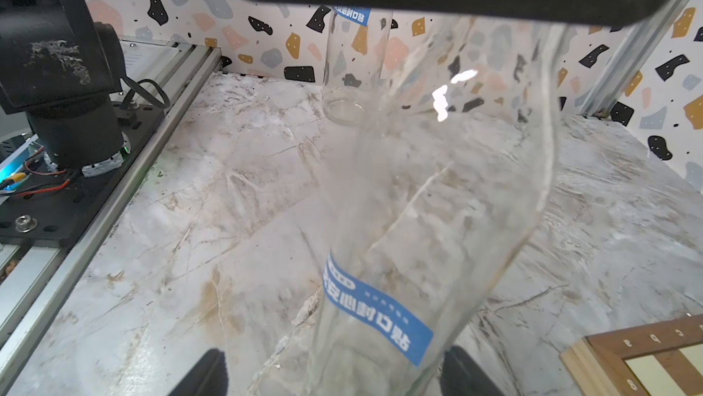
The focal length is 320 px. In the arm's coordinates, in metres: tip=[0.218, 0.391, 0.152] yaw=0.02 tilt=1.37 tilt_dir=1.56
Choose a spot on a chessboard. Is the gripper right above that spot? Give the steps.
Chessboard: pixel (691, 385)
Going straight down, the gripper lands: below the picture
Offset right in the picture ≈ 0.253 m
Offset up in the picture ≈ 0.049 m
Picture right, in the arm's axes = (cos(yaw), sin(yaw)) = (cos(0.02), sin(0.02)) = (1.000, 0.020)
Picture up, in the arm's axes = (-sin(yaw), cos(yaw)) = (-0.020, 1.000)
Move = offset right * picture right + offset up * picture up = 0.253 * (1.000, 0.020) + 0.049 * (-0.020, 1.000) = (0.252, 0.054) m
New position = tip + move = (0.218, 0.391) + (0.252, 0.054) = (0.470, 0.445) m
Length of the move = sqrt(0.252^2 + 0.054^2) = 0.258 m
Lined up (within 0.02 m)? 0.258 >= 0.02, so no
